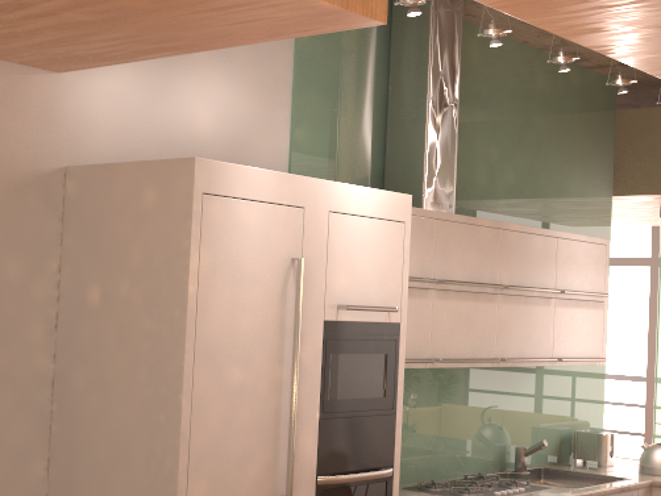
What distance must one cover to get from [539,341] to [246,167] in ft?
8.55

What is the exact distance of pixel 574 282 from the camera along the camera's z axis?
21.2 ft

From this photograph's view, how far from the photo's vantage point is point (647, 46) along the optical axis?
4161 millimetres

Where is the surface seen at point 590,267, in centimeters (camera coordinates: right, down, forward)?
(150, 11, 660)

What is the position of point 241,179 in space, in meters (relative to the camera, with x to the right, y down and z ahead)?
(-0.31, -0.24, 4.13)

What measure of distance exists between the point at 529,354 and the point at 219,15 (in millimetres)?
3289

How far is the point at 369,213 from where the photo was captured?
4640mm

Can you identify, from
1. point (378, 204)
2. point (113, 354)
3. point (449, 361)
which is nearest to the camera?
point (113, 354)

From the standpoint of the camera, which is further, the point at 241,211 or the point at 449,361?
the point at 449,361

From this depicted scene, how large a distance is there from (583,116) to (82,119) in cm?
379

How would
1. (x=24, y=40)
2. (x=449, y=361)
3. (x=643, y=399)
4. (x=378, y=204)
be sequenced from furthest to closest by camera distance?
(x=643, y=399), (x=449, y=361), (x=378, y=204), (x=24, y=40)

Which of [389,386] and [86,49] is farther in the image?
[389,386]

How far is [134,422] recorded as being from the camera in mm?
4084

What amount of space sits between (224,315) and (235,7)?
119cm

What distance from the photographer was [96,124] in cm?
456

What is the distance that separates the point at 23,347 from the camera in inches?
170

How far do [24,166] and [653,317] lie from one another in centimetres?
899

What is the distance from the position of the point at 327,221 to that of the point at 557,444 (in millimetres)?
3236

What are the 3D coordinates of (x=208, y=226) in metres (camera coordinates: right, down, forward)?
(-0.41, -0.07, 4.01)

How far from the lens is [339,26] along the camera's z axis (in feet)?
11.3

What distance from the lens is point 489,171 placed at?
21.3 feet

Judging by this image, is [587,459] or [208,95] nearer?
[208,95]

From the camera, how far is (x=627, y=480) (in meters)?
6.40
